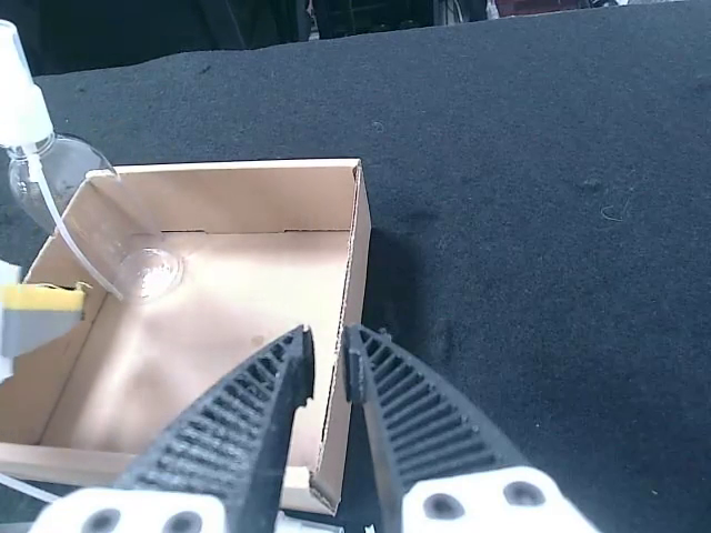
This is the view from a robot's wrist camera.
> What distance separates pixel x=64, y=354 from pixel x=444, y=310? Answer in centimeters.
About 21.1 centimeters, straight-line.
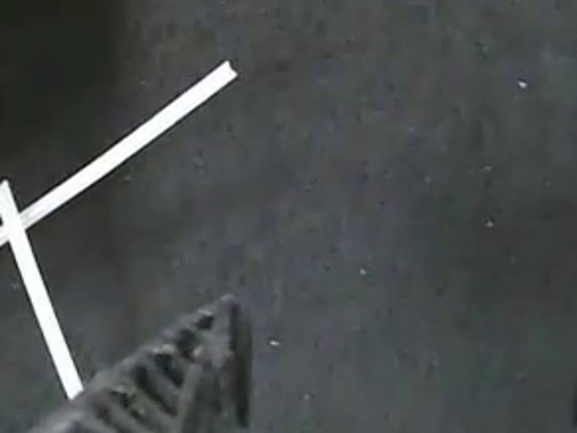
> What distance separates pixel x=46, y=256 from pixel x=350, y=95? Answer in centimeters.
About 7.2 centimeters, straight-line.
